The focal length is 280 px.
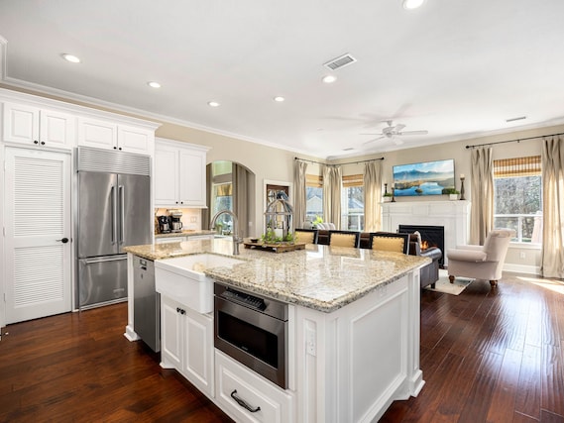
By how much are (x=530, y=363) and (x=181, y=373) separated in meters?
2.83

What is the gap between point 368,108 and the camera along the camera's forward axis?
4.49 meters

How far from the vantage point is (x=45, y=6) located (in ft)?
7.48

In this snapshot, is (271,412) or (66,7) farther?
(66,7)

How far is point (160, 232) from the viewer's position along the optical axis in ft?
15.6

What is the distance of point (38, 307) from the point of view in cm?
337

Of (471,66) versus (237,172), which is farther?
(237,172)

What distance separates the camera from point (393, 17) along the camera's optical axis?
2359 mm

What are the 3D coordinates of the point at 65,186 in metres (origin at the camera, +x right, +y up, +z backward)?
(-2.66, 0.31, -3.54)

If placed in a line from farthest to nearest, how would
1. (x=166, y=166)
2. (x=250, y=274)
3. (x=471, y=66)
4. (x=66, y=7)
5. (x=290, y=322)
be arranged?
(x=166, y=166) → (x=471, y=66) → (x=66, y=7) → (x=250, y=274) → (x=290, y=322)

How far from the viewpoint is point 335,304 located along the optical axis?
1142 millimetres

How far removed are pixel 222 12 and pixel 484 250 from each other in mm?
4876

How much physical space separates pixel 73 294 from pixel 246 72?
11.4 ft

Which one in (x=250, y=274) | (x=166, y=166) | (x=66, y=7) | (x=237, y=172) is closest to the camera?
(x=250, y=274)

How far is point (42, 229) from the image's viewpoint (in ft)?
11.1

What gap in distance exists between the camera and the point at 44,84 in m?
3.69

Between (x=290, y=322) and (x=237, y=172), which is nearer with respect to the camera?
(x=290, y=322)

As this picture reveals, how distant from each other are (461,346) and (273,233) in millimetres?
2084

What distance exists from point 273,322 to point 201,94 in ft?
11.7

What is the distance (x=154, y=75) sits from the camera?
3.44m

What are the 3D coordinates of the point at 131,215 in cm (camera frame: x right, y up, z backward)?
(-208, -5, -395)

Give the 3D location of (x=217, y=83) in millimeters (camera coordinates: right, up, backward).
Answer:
(-825, 1642, -3655)

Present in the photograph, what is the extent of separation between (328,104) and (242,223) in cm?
391
